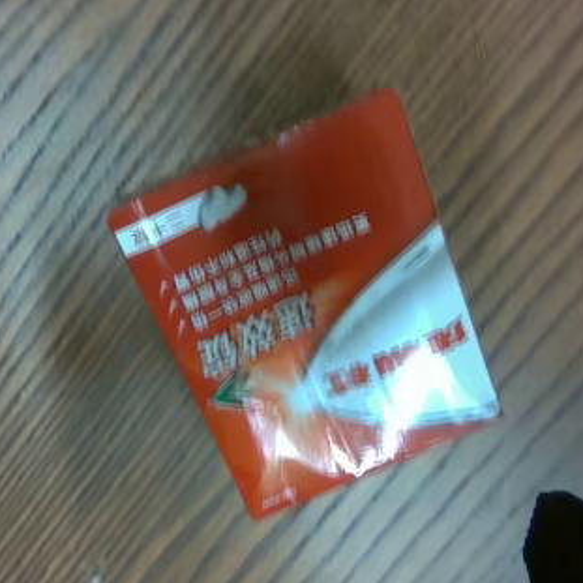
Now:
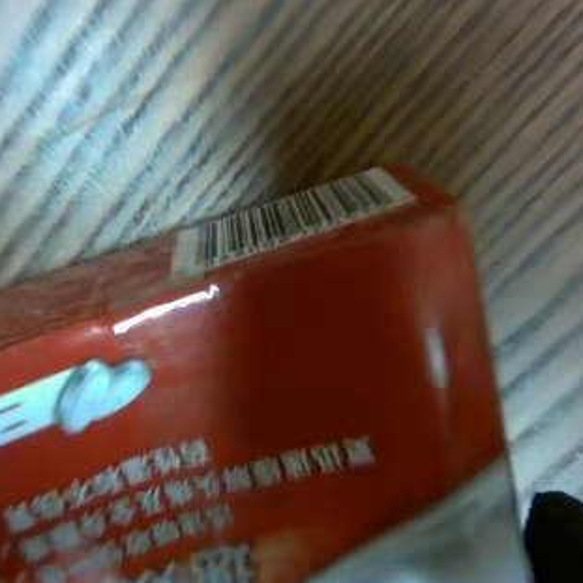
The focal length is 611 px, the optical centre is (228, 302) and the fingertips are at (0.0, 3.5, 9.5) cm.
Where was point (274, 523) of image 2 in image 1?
[320, 277]
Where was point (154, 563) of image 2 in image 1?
[255, 311]
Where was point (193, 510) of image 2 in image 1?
[274, 274]
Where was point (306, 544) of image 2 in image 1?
[338, 289]
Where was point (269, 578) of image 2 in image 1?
[321, 315]
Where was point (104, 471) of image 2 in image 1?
[224, 252]
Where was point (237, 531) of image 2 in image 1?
[299, 284]
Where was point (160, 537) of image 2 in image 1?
[257, 293]
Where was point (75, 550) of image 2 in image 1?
[212, 303]
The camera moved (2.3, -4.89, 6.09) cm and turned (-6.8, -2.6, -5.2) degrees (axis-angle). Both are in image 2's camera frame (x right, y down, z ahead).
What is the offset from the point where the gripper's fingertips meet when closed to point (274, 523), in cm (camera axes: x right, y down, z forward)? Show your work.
In image 1: (320, 277)
Lens distortion: small
Corrected for the turn = (320, 277) rotated by (6.8, 2.6, 5.2) degrees = (355, 213)
Parallax in y = 213 - 523 = -310 px
Pixels from centre = 213 - 302 = -89 px
Depth = (focal length * move down - pixels from centre * move ahead) / parallax = (611 * (-4.89) - (-89) * 6.09) / (-310) = (-2987.79 - (-542.01)) / (-310) = -2445.78 / (-310) = 7.9 cm
Right of the camera = (x - centre x) * depth / focal length = (274 - 228) * 7.9 / 611 = 0.6 cm
Down from the camera = (y - centre y) * depth / focal length = (523 - 302) * 7.9 / 611 = 2.9 cm
From the fingertips = (right, down, depth) - fingertips = (0.6, 2.9, 7.9) - (0.0, 3.5, 9.5) = (0.6, -0.6, -1.6) cm
Between the fingers? maybe
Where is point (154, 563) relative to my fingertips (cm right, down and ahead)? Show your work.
In image 1: (255, 311)
Lens distortion: small
Corrected for the turn = (255, 311) rotated by (6.8, 2.6, 5.2) degrees = (285, 242)
Parallax in y = 242 - 563 = -321 px
Pixels from centre = 242 - 302 = -60 px
Depth = (focal length * move down - pixels from centre * move ahead) / parallax = (611 * (-4.89) - (-60) * 6.09) / (-321) = (-2987.79 - (-365.4)) / (-321) = -2622.39 / (-321) = 8.2 cm
Right of the camera = (x - centre x) * depth / focal length = (154 - 228) * 8.2 / 611 = -1.0 cm
Down from the camera = (y - centre y) * depth / focal length = (563 - 302) * 8.2 / 611 = 3.5 cm
From the fingertips = (right, down, depth) - fingertips = (-1.0, 3.5, 8.2) - (0.0, 3.5, 9.5) = (-1.0, 0.0, -1.3) cm
Between the fingers? yes
